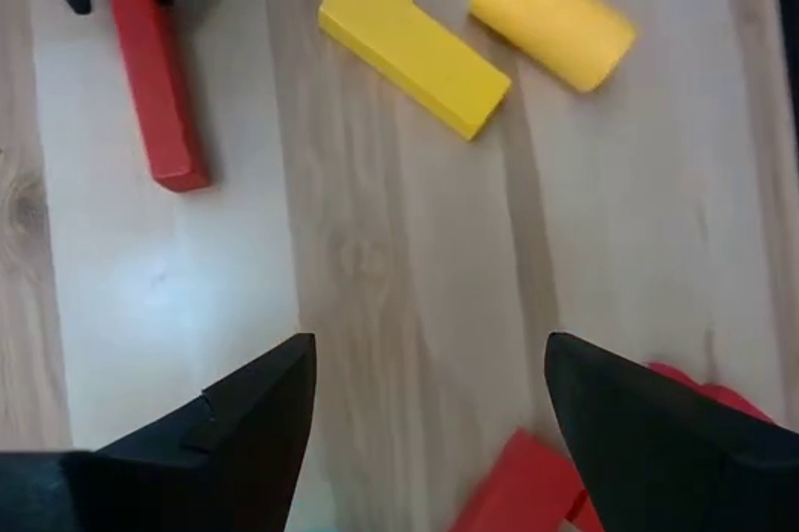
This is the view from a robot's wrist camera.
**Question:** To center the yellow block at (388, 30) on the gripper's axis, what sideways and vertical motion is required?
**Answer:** Correction is 0.4 inches left and 3.1 inches up.

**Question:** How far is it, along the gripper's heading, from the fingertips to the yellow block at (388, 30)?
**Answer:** 4.2 inches.

